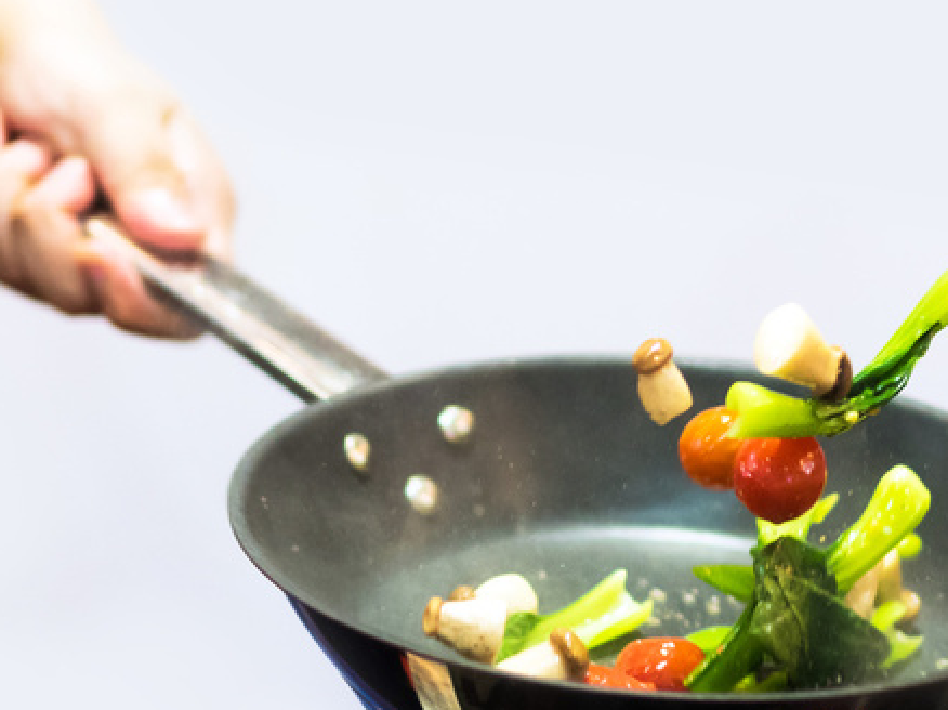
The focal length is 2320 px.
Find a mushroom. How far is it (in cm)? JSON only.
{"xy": [801, 353], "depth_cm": 61.9}
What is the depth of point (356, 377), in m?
0.763
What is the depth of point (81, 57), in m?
0.972
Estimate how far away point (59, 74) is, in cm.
96.9
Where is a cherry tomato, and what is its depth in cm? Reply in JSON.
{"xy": [780, 477], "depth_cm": 64.9}
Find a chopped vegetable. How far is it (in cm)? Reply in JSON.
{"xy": [866, 382], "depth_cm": 65.1}
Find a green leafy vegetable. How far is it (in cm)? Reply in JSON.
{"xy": [795, 626], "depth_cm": 65.5}
